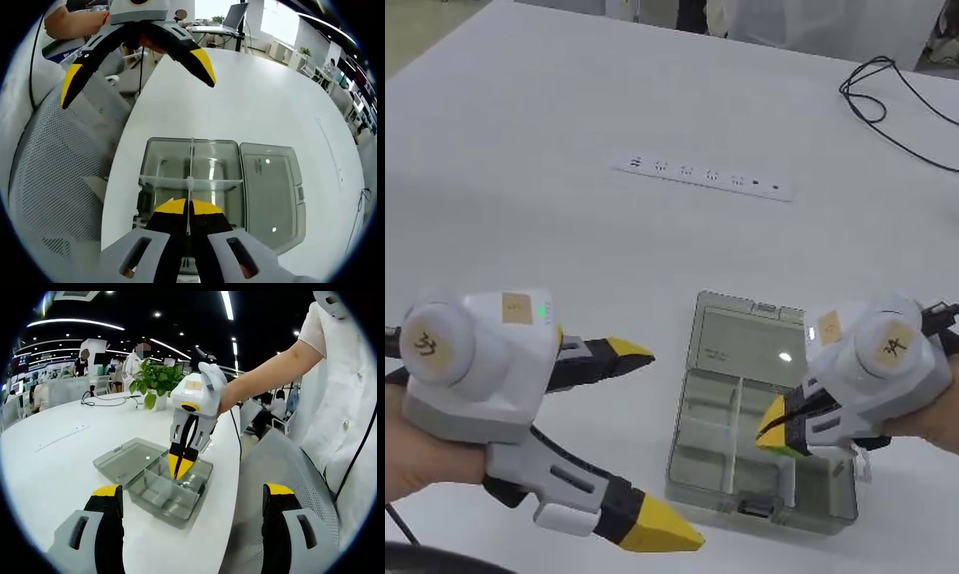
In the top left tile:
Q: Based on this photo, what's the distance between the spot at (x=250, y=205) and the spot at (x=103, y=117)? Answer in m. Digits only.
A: 0.279
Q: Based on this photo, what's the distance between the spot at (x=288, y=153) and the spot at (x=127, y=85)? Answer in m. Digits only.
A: 1.177
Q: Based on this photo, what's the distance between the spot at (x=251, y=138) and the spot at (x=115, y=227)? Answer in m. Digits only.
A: 0.271
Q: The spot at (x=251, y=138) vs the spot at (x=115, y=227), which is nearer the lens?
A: spot at (x=115, y=227)
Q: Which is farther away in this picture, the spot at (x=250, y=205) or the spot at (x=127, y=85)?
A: spot at (x=127, y=85)
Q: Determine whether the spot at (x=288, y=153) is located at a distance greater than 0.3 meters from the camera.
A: Nope
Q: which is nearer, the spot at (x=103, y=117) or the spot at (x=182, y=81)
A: spot at (x=103, y=117)
